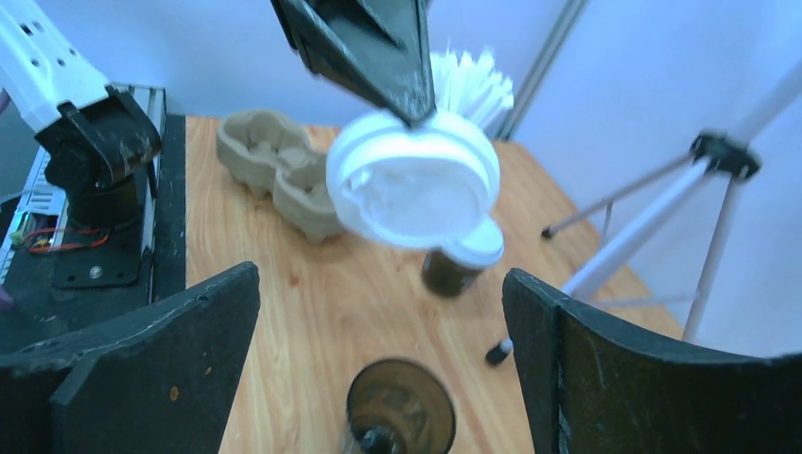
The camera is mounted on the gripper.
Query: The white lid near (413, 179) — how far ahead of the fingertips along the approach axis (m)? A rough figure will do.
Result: 0.05 meters
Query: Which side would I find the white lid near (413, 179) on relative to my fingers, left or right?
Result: right
